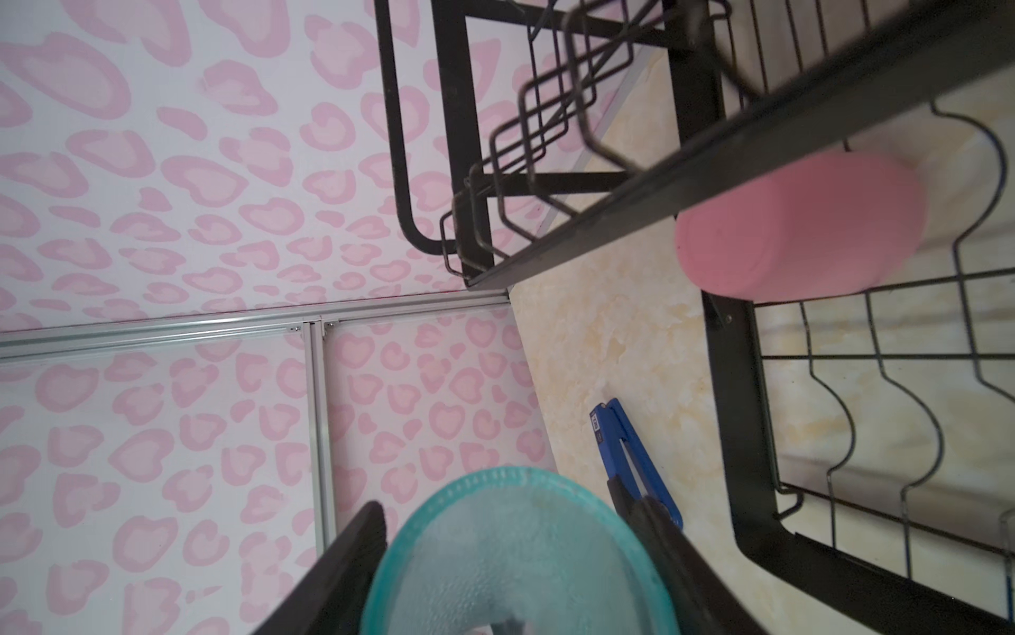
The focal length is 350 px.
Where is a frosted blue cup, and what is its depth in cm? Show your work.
Pixel: (513, 550)
Edges: (388, 550), (644, 550)
Size in pixels = 644 - 388 = 256 px
True size ≈ 5.4 cm
Distance from the camera = focal length × true size / size in pixels = 350 × 5.4 / 256 = 7.4 cm
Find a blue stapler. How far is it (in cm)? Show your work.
Pixel: (611, 424)
Edges: (608, 484), (650, 460)
Size in pixels = √((650 - 608)² + (484 - 460)²) = 48 px
True size ≈ 6.0 cm
Distance from the camera = focal length × true size / size in pixels = 350 × 6.0 / 48 = 43.8 cm
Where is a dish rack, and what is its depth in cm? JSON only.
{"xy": [837, 87], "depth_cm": 4.1}
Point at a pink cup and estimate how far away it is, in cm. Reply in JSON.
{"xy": [812, 232], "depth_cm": 15.7}
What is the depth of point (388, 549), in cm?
7.6
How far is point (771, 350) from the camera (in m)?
0.28
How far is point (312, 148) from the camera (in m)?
0.41
